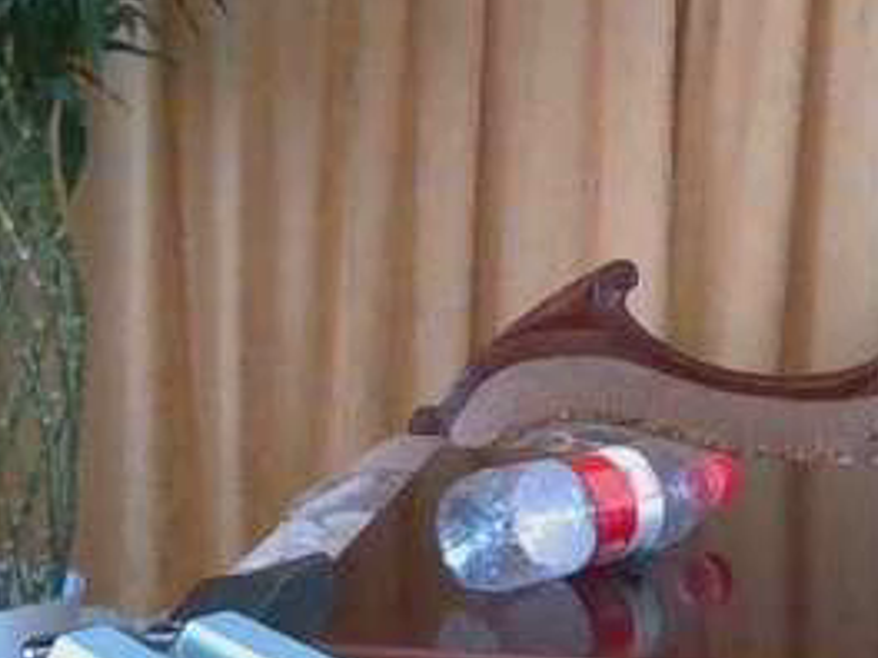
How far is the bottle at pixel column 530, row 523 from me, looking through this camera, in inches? 26.4 in
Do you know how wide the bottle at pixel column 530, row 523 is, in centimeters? 5.8 cm
